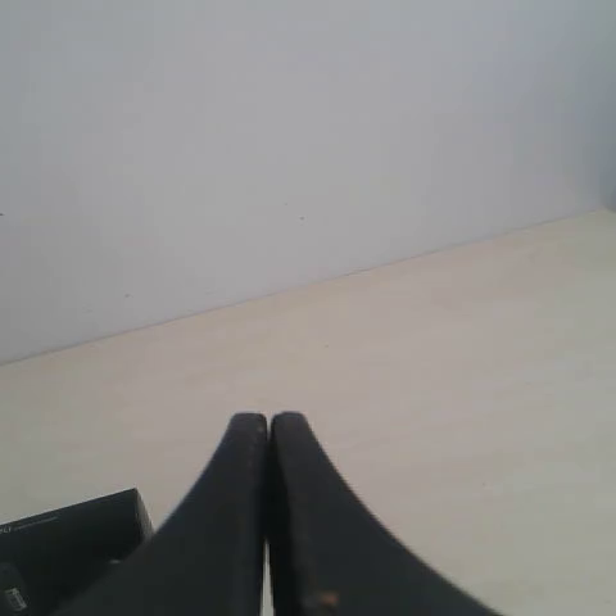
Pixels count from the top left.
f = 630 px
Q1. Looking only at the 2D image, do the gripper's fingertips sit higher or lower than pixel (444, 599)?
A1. higher

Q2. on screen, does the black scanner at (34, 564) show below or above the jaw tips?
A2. below

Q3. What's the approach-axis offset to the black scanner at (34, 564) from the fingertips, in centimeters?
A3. approx. 17.2 centimeters

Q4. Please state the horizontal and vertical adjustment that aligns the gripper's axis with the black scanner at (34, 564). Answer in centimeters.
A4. 12.5 centimeters to the left and 19.0 centimeters down

